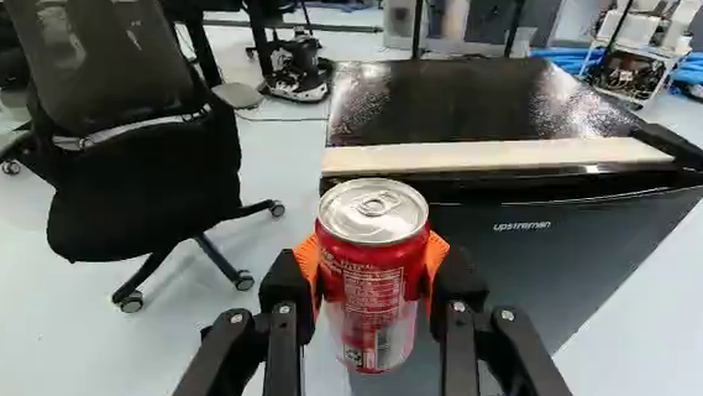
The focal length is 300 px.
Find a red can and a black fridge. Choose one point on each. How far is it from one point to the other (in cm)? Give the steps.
Red can: at (373, 227), depth: about 14.3 cm
Black fridge: at (565, 187), depth: about 34.2 cm
Offset across the image: about 22.4 cm
Depth offset = 34.2 - 14.3 = 19.9 cm
Total distance = sqrt(offset across the image^2 + depth offset^2) = sqrt(22.4^2 + 19.9^2) = 30.0 cm
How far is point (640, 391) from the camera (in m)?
0.864
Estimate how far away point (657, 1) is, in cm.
217.0
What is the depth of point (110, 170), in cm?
83.5
